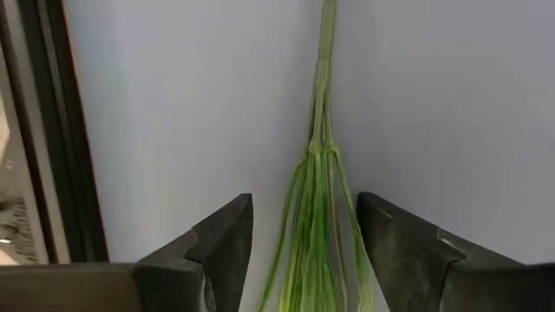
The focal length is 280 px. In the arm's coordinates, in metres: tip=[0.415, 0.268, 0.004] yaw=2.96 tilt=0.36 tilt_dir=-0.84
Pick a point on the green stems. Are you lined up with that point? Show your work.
Green stems: pixel (316, 217)
Going straight down, the gripper lands at: (306, 207)
Error right in the image ≈ 0.005 m
Error up in the image ≈ -0.003 m
Image right, in the arm's axes = (cos(yaw), sin(yaw)) = (cos(2.96), sin(2.96)) = (-0.984, 0.181)
Image up, in the arm's axes = (-sin(yaw), cos(yaw)) = (-0.181, -0.984)
Move = error right × image right + error up × image up = 0.005 × (-0.984, 0.181) + (-0.003) × (-0.181, -0.984) = (-0.004, 0.004) m
Target = tip + move = (0.415, 0.268) + (-0.004, 0.004) = (0.411, 0.272) m
Length of the move = √((-0.004)² + 0.004²) = 0.006 m
Lined up (within 0.02 m)? 0.006 < 0.02, so yes
